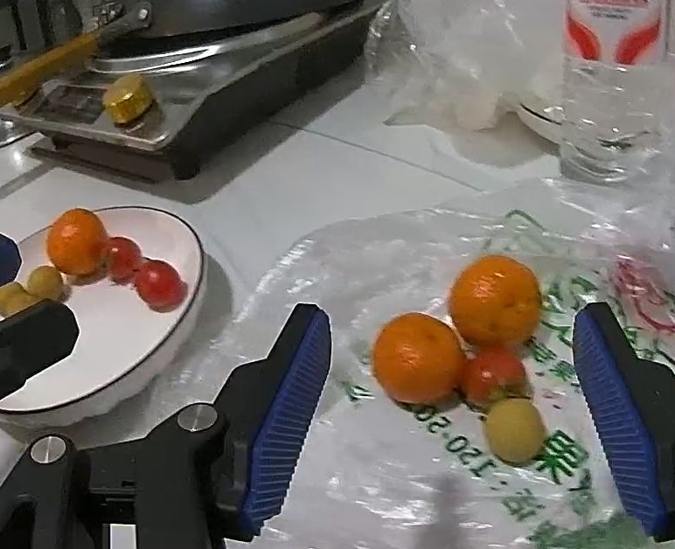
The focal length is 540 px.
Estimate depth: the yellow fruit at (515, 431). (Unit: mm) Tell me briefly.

Close to 198 millimeters.

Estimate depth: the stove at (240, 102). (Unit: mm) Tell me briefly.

Close to 440 millimeters.

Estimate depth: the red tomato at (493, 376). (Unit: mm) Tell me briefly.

Close to 215 millimeters.

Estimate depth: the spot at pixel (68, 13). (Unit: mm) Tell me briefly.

Close to 988 millimeters.

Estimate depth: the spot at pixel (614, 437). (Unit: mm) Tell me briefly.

Close to 84 millimeters.

